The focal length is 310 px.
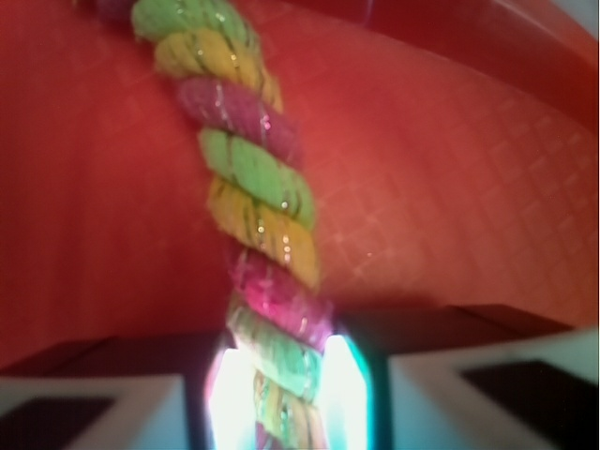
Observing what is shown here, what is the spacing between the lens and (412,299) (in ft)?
0.24

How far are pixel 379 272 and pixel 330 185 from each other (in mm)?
23

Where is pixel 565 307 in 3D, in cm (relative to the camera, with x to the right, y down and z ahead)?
(7.8, 2.1, 7.8)

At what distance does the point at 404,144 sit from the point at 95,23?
7.7 centimetres

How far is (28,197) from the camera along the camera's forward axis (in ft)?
0.21

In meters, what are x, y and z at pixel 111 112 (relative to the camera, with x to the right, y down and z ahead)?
(-0.038, -0.026, 0.066)

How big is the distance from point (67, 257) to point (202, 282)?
1.19 inches

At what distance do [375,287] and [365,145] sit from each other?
3.3 centimetres

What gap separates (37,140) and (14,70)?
19mm

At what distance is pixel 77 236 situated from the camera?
0.07 metres

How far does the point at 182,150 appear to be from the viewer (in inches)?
2.66

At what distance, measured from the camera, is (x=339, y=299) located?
71 mm

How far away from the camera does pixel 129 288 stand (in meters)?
0.07

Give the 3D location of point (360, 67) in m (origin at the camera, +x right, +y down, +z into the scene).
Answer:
(0.018, -0.039, 0.072)

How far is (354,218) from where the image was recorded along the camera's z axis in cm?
7.2

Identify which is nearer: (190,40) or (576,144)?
(190,40)

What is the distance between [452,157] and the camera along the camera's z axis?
0.244ft

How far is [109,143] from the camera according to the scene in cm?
6.6

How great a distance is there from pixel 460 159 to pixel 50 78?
0.10m
